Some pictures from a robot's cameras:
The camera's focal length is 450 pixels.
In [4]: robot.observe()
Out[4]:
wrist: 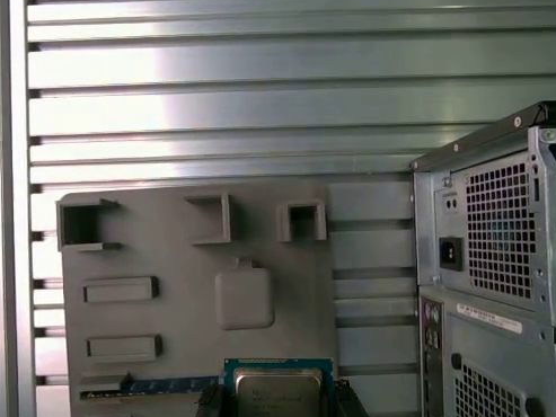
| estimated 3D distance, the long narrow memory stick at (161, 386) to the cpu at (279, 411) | 8.7 in |
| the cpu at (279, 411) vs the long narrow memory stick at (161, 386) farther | the long narrow memory stick |
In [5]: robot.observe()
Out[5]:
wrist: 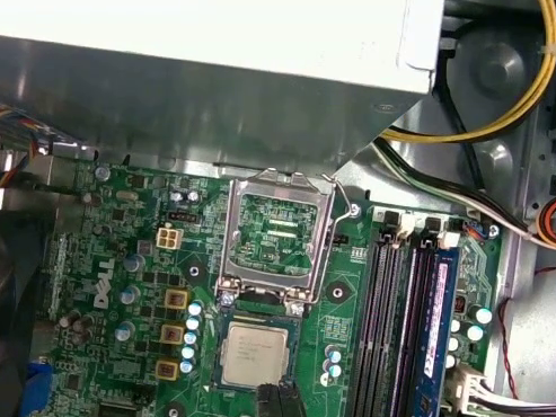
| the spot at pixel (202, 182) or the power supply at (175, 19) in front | the power supply at (175, 19) |
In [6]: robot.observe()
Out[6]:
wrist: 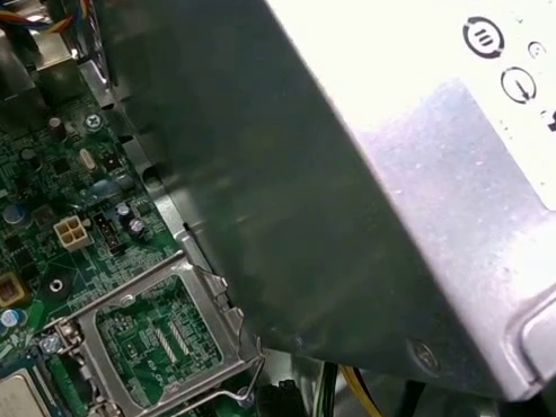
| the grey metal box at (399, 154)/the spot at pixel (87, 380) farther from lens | the spot at pixel (87, 380) |
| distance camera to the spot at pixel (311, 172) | 2.7 in |
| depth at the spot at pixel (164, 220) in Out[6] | 7.4 in |
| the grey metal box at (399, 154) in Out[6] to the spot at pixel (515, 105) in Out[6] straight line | 0.8 in |
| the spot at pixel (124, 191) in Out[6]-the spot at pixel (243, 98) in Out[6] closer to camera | the spot at pixel (243, 98) in Out[6] |
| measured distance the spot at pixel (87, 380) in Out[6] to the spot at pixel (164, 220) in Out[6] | 2.7 in |
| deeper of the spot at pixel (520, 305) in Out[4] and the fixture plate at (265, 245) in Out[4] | the fixture plate at (265, 245) in Out[4] |
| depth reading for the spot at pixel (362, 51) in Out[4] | 15.0 in |
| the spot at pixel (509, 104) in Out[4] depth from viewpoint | 15.2 in |
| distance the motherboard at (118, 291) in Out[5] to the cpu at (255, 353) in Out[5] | 3.1 in |
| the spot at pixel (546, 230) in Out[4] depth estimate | 8.1 in |
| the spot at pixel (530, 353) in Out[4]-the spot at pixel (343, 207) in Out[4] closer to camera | the spot at pixel (530, 353) in Out[4] |
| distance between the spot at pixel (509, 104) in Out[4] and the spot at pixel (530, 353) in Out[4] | 9.5 in |
